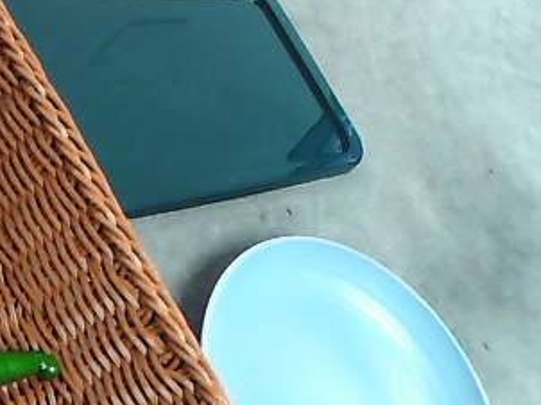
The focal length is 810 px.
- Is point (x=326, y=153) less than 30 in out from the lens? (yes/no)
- yes
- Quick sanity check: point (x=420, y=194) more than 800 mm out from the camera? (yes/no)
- no
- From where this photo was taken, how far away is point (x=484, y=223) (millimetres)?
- 639 mm
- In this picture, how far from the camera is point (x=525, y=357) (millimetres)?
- 574 mm
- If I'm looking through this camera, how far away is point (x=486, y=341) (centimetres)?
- 55.6 cm
